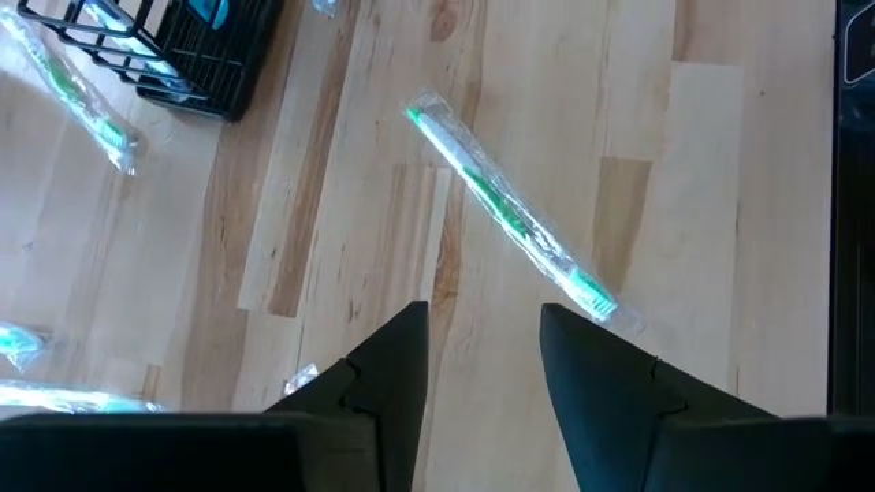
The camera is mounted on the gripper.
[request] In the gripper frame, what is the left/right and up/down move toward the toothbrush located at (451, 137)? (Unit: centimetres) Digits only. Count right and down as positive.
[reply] [-0.3, -2.5]
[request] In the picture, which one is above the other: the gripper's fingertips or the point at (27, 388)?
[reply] the gripper's fingertips
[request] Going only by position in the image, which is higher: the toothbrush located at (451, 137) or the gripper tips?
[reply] the toothbrush located at (451, 137)
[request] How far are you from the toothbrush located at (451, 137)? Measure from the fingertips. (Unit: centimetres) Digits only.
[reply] 20.6
